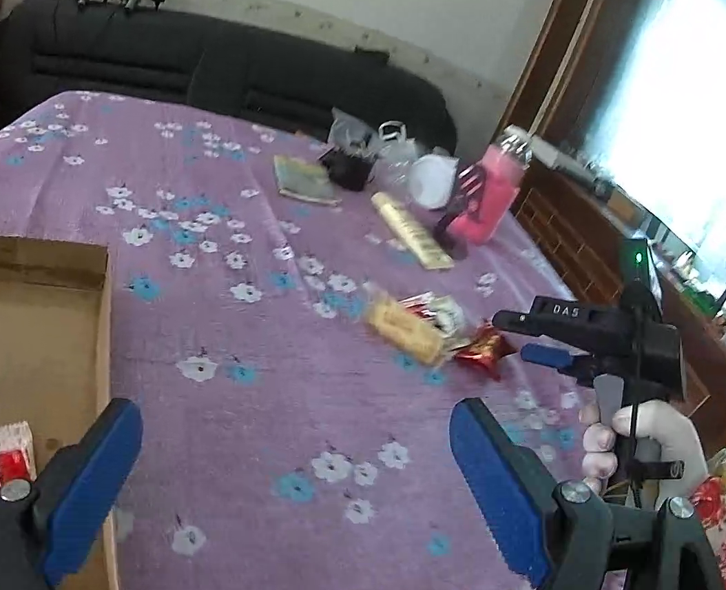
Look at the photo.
Query: Out of the spot at pixel (241, 492) and the spot at pixel (474, 300), which is closer in?
a: the spot at pixel (241, 492)
b: the spot at pixel (474, 300)
Result: a
Query: Kindly provide the distance between the spot at pixel (392, 267) and the spot at pixel (359, 171).
a: 0.435 m
b: 0.186 m
c: 0.284 m
Result: b
Query: What depth would a depth sensor at the camera report for the spot at pixel (392, 267)?
a: 1.243 m
b: 0.762 m
c: 0.467 m
d: 2.027 m
Result: c
